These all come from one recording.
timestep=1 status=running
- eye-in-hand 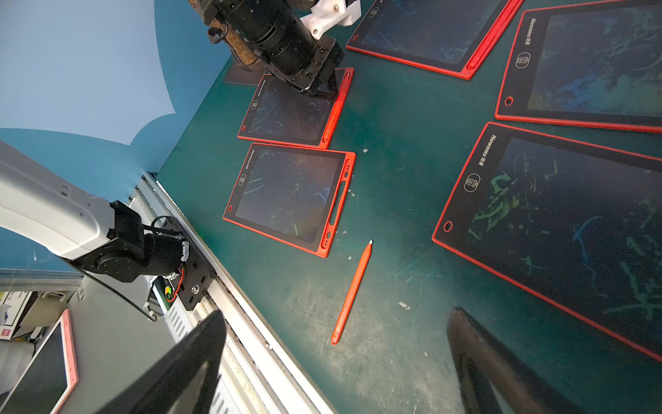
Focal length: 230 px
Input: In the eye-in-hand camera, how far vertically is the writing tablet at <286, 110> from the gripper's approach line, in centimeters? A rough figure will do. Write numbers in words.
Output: Two centimetres up.
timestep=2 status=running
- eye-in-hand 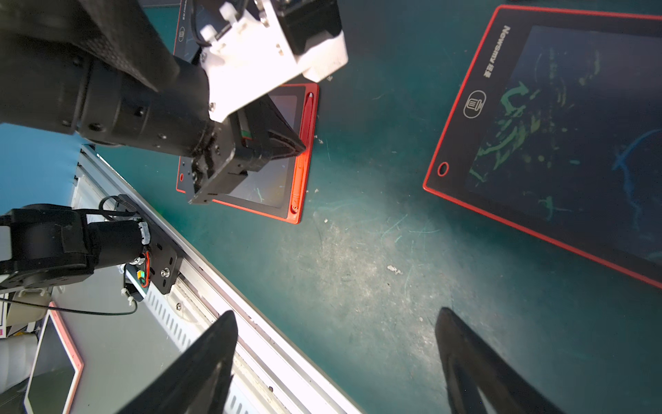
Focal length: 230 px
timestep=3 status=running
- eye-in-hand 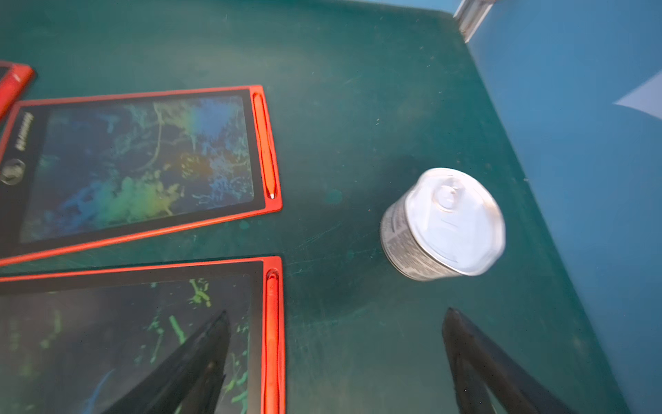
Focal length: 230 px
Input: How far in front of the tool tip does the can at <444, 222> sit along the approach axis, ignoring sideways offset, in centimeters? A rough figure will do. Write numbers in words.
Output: Eight centimetres.
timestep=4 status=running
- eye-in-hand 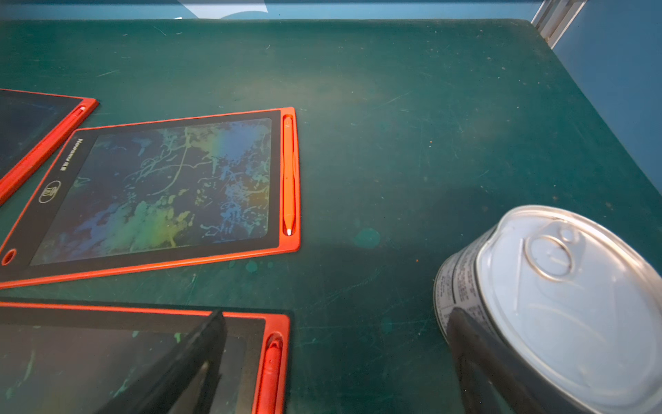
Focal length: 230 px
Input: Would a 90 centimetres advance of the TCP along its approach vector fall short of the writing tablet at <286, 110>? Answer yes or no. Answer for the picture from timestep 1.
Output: No.
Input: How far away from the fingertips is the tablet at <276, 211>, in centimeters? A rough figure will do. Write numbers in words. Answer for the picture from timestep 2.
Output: Nineteen centimetres.
